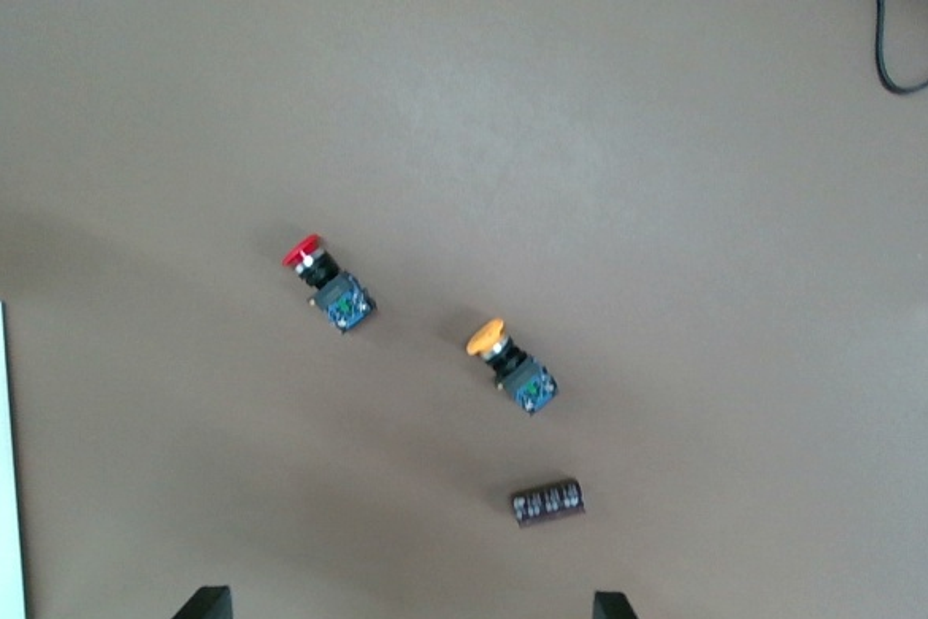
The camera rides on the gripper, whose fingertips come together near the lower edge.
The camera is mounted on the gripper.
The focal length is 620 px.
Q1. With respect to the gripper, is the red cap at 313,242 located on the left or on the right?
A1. left

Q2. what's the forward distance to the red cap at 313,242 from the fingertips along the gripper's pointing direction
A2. 13.6 in

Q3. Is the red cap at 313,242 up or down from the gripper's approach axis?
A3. up

